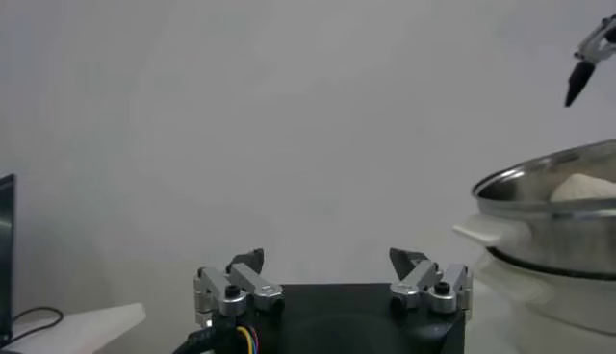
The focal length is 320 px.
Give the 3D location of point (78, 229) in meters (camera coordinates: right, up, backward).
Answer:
(-0.464, -0.095, -0.635)

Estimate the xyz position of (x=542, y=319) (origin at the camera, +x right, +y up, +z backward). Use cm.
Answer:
(24.4, -14.3, -32.8)

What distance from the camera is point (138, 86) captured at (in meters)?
0.623

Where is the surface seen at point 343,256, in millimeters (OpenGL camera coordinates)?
(71, -151, -650)

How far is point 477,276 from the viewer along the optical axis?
36.8cm

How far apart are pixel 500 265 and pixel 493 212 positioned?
62 millimetres

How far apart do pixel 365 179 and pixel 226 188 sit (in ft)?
0.915

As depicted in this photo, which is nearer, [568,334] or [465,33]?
[568,334]

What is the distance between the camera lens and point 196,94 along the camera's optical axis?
0.626m

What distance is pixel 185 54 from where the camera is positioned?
622 millimetres

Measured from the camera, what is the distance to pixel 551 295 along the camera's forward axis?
0.991 feet

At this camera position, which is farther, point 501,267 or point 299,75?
point 299,75

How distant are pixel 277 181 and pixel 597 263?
486 mm

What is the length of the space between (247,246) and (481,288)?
44.8cm

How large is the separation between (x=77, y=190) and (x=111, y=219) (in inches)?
3.46

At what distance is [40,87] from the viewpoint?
62.1 cm

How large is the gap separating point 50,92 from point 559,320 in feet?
2.873

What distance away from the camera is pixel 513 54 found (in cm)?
63.4

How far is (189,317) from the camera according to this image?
0.652 metres

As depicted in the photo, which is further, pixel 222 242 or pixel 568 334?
pixel 222 242

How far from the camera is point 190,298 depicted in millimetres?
648
